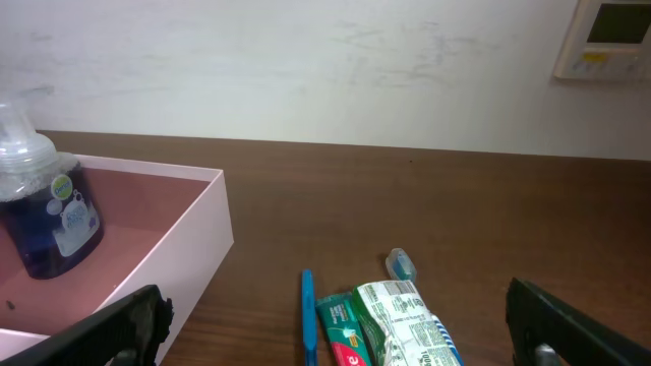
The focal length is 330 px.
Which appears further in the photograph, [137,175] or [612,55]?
[612,55]

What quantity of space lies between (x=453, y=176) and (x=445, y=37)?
0.722 ft

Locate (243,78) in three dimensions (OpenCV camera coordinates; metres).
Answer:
(-0.138, -0.181, 0.577)

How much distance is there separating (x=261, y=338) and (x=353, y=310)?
0.079 m

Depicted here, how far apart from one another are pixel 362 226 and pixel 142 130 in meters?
0.493

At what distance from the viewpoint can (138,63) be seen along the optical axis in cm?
57.8

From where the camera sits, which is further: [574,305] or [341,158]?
[341,158]

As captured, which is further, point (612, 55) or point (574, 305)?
point (612, 55)

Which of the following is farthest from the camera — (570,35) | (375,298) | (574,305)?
(570,35)

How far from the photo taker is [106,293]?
30.6cm

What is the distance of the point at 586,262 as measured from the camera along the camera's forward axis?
1.169 ft

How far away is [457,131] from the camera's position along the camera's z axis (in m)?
0.594

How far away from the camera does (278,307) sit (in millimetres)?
297

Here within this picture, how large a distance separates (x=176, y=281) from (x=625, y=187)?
0.637m

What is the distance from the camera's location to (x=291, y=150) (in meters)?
0.597

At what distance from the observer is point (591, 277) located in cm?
33.8

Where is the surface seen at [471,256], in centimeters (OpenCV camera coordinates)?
(16.4, 8.2, 36.2)

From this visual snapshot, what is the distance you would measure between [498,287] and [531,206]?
184mm

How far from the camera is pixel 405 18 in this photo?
1.668ft

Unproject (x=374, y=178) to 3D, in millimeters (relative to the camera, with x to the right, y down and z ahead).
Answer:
(81, -6, 515)

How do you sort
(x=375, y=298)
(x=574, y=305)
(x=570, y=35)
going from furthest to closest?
(x=570, y=35), (x=574, y=305), (x=375, y=298)

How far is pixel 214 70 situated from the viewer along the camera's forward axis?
57.4cm

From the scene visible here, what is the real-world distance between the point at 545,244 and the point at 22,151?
1.757 feet
